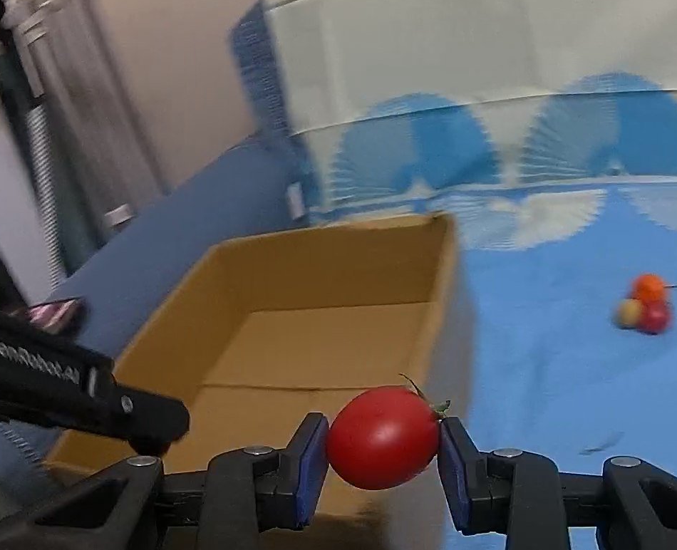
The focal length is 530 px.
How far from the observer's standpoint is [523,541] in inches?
2.50

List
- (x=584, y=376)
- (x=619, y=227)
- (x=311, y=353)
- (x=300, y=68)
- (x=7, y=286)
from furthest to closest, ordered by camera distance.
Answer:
(x=7, y=286), (x=300, y=68), (x=619, y=227), (x=311, y=353), (x=584, y=376)

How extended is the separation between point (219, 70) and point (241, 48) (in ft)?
0.854

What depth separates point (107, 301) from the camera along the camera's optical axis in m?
0.533

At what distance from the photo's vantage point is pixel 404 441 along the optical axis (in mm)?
126

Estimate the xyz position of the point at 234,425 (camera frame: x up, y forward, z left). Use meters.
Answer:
(-0.143, 0.492, 0.101)

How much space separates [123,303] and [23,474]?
21.4cm

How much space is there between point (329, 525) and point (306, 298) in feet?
1.227

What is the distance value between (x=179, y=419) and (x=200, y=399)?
33.2 cm

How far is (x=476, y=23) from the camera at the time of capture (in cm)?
66.9

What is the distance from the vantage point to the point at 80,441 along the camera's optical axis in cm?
39.0

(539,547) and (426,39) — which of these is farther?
(426,39)

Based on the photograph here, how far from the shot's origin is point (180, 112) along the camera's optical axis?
3.759 feet

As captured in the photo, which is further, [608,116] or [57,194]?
[57,194]

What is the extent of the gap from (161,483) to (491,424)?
1.282ft

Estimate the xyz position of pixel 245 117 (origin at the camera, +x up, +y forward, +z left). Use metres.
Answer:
(0.337, 1.100, 0.202)

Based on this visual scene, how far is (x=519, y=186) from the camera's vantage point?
0.736 meters

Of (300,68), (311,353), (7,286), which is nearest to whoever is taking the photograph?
(311,353)

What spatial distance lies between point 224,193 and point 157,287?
0.717ft

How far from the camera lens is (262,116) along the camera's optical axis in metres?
0.848

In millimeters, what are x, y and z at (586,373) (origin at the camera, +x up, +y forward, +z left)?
(-88, 438, -222)

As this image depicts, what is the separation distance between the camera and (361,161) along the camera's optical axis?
0.809 meters
